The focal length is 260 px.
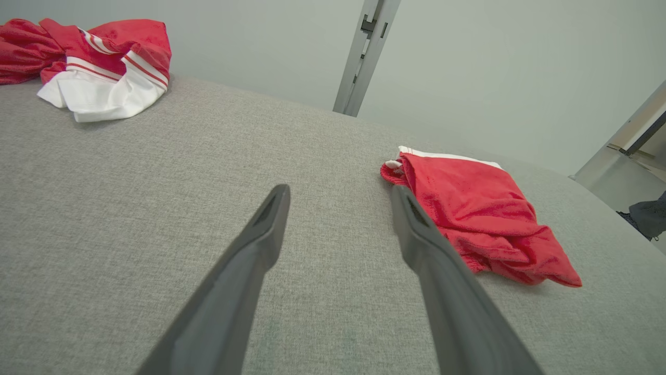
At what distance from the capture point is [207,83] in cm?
38.9

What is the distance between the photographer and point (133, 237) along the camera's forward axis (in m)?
0.167

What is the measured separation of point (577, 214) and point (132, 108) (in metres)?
0.632

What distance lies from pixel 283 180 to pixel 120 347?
0.529 feet

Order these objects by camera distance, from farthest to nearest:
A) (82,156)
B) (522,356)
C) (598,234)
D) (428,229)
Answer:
(598,234)
(82,156)
(428,229)
(522,356)

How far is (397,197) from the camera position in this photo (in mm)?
97

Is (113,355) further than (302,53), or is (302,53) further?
(302,53)

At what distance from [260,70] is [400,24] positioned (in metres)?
0.371

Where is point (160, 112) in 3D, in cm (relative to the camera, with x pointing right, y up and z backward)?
(-19.5, 7.4, -27.9)

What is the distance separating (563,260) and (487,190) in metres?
0.087

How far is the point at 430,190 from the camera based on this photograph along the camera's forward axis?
0.218 meters

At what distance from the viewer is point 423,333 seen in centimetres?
17.4

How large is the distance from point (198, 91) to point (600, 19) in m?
1.022

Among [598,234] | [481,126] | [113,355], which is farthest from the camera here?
[481,126]

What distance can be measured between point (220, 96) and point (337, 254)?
285 mm

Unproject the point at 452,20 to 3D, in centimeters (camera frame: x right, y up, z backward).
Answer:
(29.8, 39.8, -62.3)

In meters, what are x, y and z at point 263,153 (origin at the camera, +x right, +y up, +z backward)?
(-0.075, 0.027, -0.269)

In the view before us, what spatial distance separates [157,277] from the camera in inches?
6.05

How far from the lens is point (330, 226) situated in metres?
0.219

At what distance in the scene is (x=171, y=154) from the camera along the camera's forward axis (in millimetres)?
232

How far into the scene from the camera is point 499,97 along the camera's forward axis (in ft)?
2.513

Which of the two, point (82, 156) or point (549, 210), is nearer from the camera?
point (82, 156)

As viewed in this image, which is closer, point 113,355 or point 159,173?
point 113,355
